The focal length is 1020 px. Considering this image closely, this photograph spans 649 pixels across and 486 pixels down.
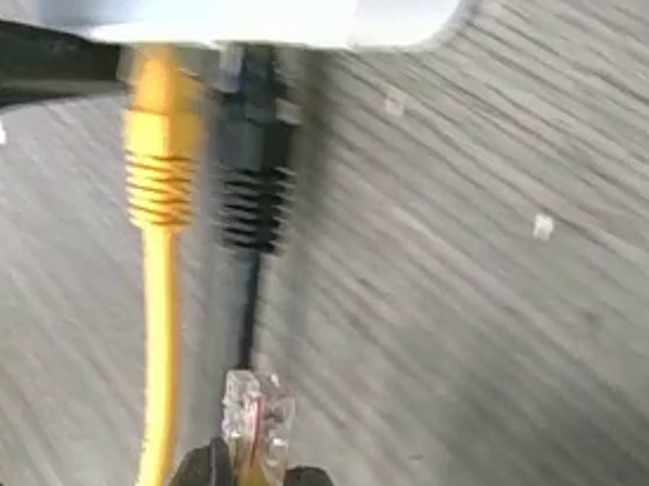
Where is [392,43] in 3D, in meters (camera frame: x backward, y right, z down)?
(-0.157, 0.010, -0.029)

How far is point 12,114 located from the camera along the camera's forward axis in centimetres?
28.3

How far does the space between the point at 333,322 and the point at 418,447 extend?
28 millimetres

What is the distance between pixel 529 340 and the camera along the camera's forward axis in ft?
0.47

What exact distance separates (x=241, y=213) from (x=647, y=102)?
7.7 centimetres

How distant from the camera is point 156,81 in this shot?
189 millimetres

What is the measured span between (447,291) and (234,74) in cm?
5.3

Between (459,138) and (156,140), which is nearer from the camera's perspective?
(459,138)

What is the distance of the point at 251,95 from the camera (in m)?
0.17

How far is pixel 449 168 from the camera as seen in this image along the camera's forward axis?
155 millimetres

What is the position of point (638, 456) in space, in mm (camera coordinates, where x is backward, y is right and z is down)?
(-130, 40, 28)

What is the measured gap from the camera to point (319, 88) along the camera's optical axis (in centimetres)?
17.8

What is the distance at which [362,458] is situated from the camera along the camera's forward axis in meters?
0.17

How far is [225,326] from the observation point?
19.9 centimetres

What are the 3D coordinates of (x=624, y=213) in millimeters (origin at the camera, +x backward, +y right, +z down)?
(-132, 38, -3)

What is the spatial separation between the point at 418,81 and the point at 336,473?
0.07 m

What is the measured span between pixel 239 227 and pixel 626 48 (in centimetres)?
7.7

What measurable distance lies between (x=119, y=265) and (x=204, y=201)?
0.04 meters

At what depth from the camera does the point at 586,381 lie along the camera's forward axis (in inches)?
5.36
